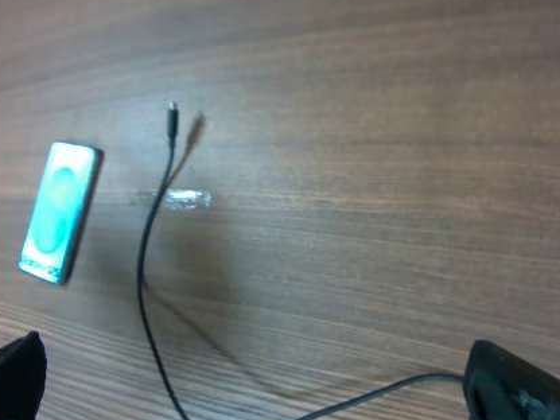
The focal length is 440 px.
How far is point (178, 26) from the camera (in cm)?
43.9
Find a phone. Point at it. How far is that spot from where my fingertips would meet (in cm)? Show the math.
Where the fingertips would meet: at (254, 361), depth ~ 9.5 cm
Phone: at (69, 177), depth ~ 45.6 cm
Ahead = object depth - fingertip depth = 45.6 - 9.5 = 36.1 cm
Right of the fingertips ~ -19.5 cm
Down from the fingertips ~ -6.0 cm
Straight-line distance = sqrt(ahead**2 + right**2 + down**2) = sqrt(36.1**2 + (-19.5)**2 + (-6.0)**2) = 41.5 cm
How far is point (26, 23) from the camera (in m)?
0.555
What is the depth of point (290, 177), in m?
0.356
